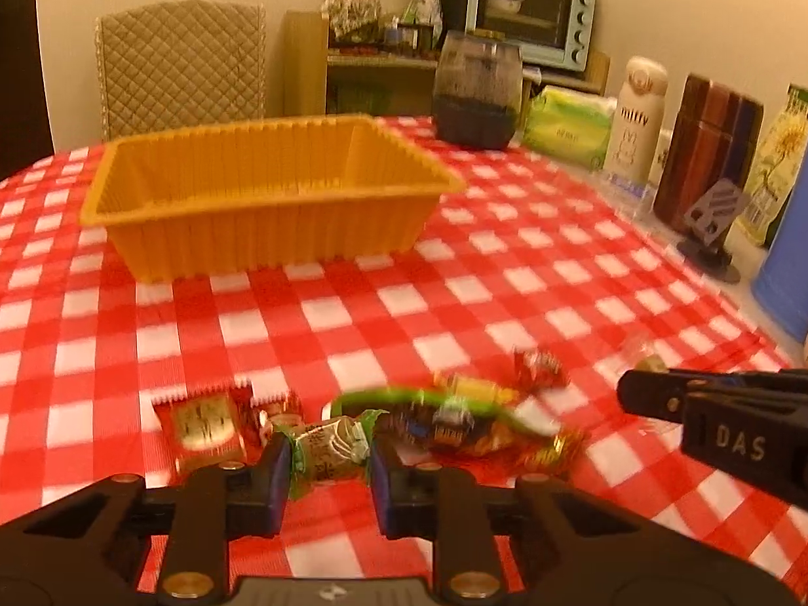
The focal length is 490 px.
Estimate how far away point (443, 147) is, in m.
0.622
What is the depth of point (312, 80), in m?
1.106
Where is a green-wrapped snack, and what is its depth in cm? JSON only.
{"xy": [331, 450], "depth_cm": 14.2}
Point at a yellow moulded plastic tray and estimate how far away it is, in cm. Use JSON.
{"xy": [208, 175], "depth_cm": 46.6}
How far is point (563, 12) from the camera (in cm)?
113.3
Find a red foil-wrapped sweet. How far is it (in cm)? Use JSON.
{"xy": [204, 424], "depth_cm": 21.3}
